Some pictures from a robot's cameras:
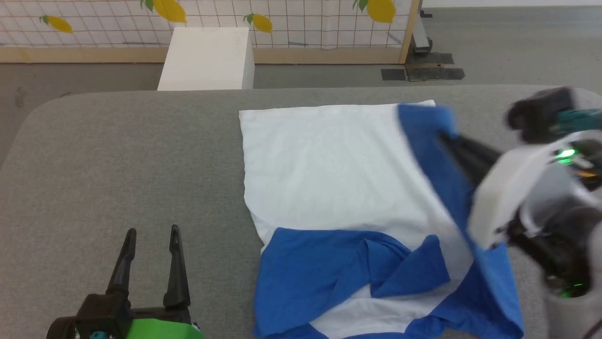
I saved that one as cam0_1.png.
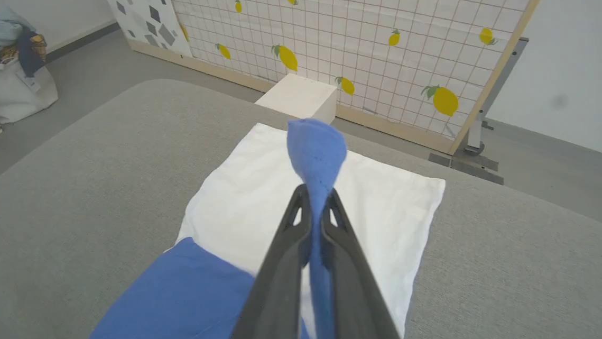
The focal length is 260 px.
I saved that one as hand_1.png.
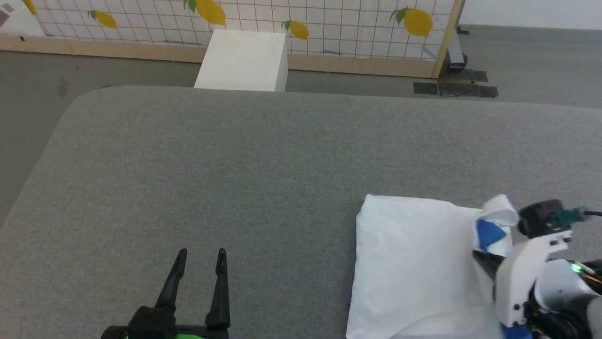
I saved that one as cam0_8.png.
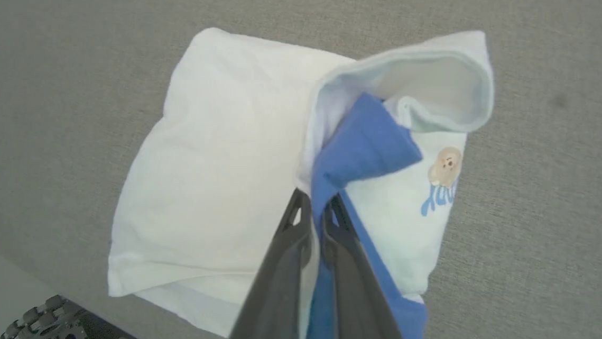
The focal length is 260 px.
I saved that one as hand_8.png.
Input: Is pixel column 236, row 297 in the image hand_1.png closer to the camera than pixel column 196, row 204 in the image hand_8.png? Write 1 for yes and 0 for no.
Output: 0
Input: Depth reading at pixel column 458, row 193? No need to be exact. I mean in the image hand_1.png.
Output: about 405 mm
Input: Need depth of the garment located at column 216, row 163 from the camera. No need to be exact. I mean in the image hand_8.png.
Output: about 200 mm
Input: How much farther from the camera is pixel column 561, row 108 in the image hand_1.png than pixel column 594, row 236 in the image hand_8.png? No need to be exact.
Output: 638 mm
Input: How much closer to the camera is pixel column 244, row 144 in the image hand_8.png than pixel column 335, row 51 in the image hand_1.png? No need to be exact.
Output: 697 mm
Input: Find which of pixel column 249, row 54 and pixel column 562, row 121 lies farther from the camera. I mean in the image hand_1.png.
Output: pixel column 249, row 54
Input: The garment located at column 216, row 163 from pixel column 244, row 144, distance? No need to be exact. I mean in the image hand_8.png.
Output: about 26 mm
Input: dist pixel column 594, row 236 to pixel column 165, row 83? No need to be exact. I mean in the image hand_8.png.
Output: about 341 mm
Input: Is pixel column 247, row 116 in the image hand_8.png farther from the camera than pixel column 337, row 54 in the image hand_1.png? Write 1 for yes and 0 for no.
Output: 0
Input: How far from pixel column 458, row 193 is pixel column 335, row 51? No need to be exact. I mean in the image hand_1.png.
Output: about 678 mm
